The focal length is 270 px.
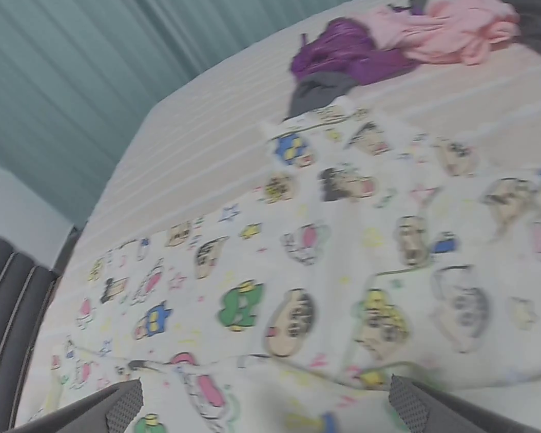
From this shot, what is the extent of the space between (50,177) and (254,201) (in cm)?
208.7

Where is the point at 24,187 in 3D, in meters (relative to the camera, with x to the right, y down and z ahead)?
(-1.847, -0.280, 1.546)

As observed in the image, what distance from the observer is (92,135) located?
1.53 meters

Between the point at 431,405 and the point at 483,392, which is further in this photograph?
the point at 483,392

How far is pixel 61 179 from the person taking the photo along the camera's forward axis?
1.65 metres

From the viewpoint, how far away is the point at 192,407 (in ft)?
0.53

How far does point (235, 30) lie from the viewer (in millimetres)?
1284

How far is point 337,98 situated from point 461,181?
0.22 m

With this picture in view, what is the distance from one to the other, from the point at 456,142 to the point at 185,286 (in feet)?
1.02

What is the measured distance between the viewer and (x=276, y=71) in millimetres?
628

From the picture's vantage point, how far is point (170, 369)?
19.1cm

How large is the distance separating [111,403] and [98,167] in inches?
80.73

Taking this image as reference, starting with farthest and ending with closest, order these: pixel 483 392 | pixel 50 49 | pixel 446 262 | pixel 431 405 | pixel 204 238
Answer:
pixel 50 49 → pixel 204 238 → pixel 446 262 → pixel 483 392 → pixel 431 405

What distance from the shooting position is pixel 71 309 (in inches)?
14.89

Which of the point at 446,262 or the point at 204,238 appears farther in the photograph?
the point at 204,238

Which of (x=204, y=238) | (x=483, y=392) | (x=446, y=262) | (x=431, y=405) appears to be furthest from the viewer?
(x=204, y=238)

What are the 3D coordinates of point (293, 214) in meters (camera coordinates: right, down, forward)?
(0.023, -0.002, 0.269)

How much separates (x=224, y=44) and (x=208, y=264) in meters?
1.46

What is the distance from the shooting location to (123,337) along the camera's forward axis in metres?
0.27

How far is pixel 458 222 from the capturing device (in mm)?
168

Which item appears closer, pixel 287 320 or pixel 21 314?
pixel 287 320

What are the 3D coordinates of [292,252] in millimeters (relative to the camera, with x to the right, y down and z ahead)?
(20, 31, 229)

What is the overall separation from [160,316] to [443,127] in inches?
14.65
